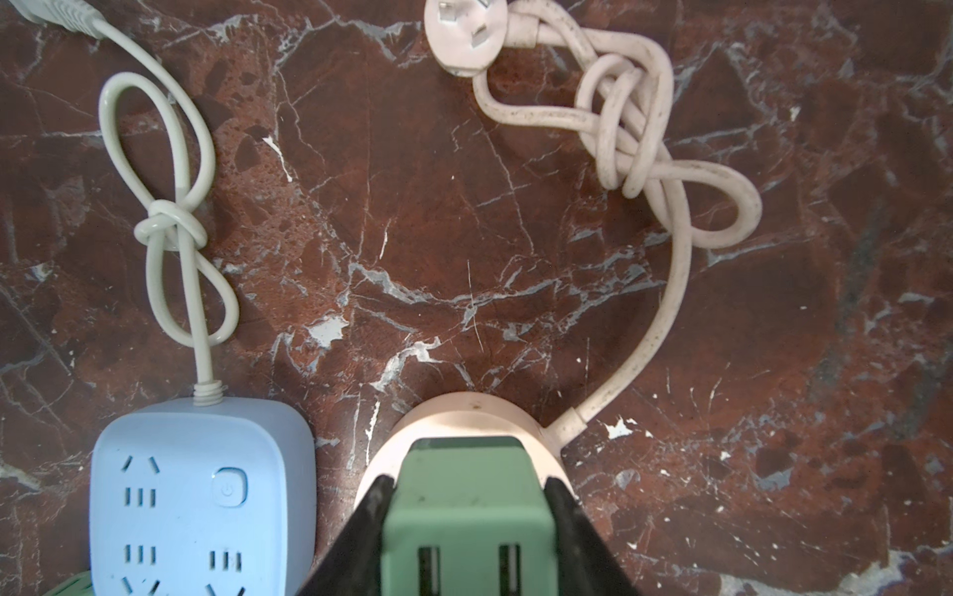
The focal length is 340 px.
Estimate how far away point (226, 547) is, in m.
0.15
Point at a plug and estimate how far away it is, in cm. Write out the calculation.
Pixel: (464, 26)
Edge pixels: (427, 38), (505, 38)
Size in pixels = 505 − 427 = 78 px
Real size ≈ 3.4 cm
Depth = focal length × real size / size in pixels = 340 × 3.4 / 78 = 14.8 cm
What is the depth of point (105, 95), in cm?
17.7
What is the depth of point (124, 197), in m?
0.19
